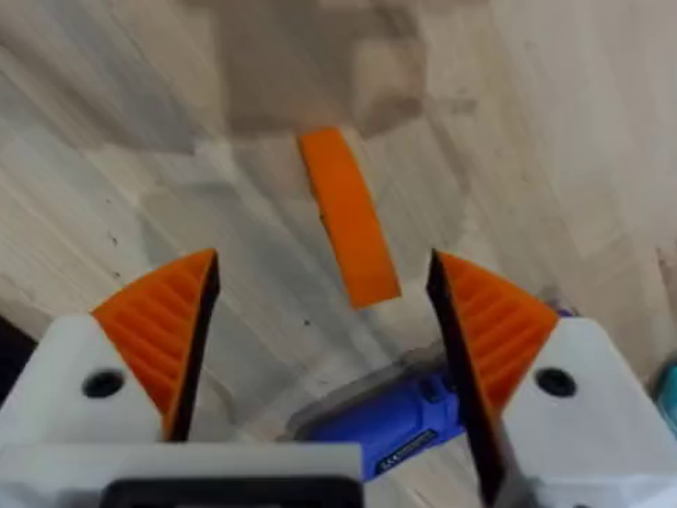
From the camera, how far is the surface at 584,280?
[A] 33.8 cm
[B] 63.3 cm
A
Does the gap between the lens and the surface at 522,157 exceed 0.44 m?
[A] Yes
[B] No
B
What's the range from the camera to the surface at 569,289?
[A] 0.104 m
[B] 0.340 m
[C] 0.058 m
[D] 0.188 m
B
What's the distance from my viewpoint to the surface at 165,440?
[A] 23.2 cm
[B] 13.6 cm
B
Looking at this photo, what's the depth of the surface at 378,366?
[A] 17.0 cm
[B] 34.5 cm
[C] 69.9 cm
B
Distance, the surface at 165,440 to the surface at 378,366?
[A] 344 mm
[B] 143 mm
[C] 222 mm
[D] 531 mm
C
